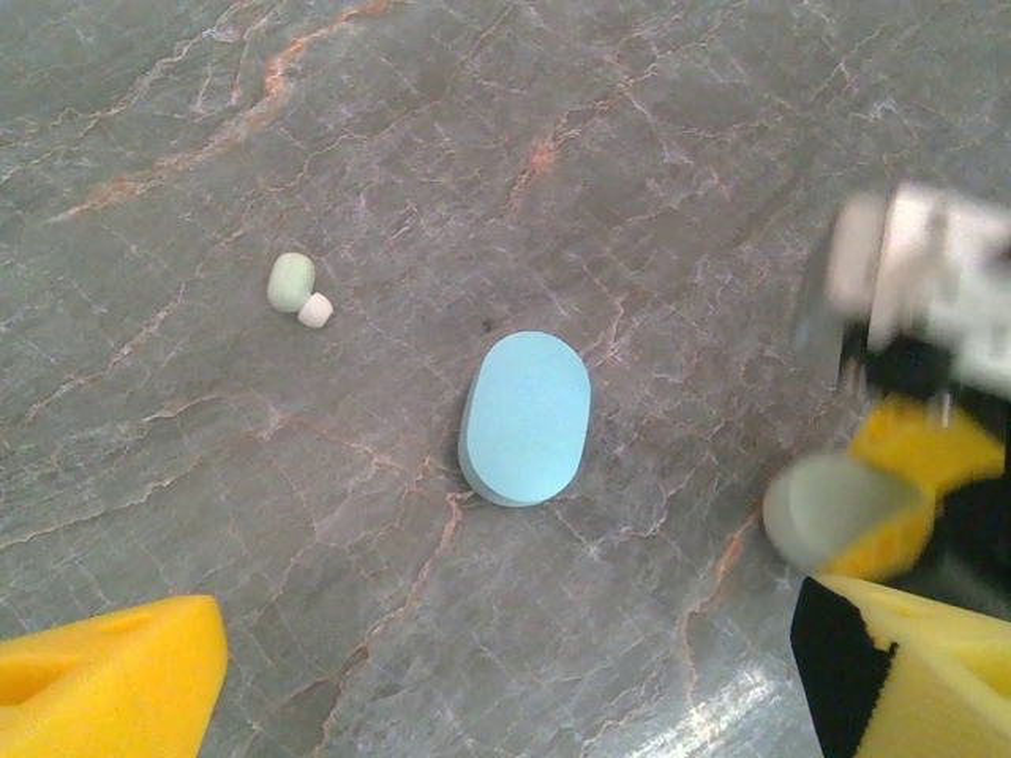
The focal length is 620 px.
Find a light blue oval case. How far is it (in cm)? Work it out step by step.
Location: (525, 416)
Opposite edges: (465, 407), (586, 431)
Span in pixels = sqrt((586 - 465)^2 + (431 - 407)^2) = 123 px
True span: about 4.2 cm
Distance from the camera = focal length * true span / span in pixels = 620 * 4.2 / 123 = 21.2 cm
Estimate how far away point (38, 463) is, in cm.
18.8
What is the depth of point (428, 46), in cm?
27.1
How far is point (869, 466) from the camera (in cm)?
22.5
